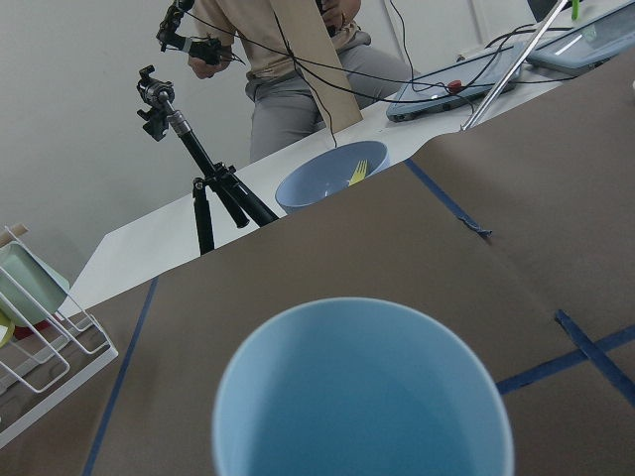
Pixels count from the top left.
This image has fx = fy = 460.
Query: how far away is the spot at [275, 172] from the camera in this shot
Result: 45.6 in
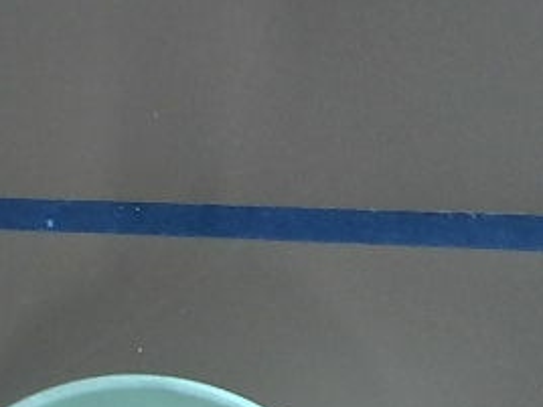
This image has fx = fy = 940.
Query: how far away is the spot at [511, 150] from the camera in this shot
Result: 10.4 in
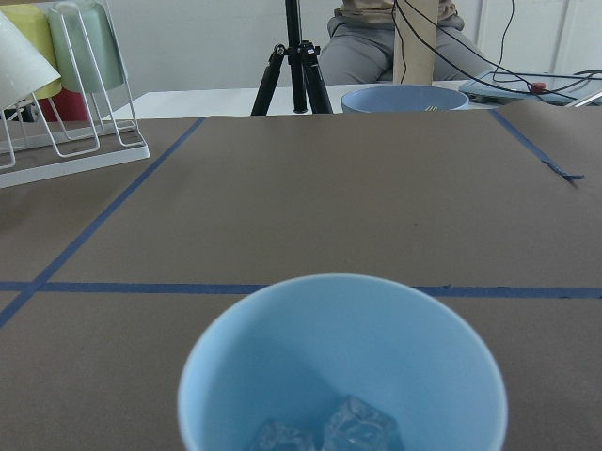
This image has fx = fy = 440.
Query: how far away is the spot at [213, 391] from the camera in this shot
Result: 5.2 in
